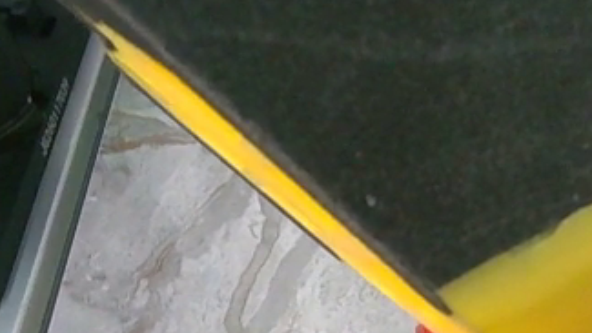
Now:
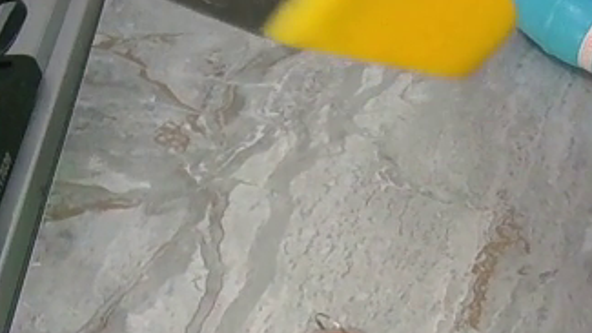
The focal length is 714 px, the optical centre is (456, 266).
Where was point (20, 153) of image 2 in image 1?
[77, 80]
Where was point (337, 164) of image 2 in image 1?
hidden
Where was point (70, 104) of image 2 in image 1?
hidden
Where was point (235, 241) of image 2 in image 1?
hidden
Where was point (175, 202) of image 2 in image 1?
hidden
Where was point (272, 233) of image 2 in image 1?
hidden
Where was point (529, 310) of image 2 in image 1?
out of view
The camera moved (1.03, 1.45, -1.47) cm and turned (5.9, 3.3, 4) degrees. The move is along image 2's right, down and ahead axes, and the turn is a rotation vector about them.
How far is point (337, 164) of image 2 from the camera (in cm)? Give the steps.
In image 1: hidden, so can't triangulate
Depth by eye ≈ 35.7 cm
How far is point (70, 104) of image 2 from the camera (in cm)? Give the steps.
In image 1: hidden, so can't triangulate
Depth by eye ≈ 38.1 cm
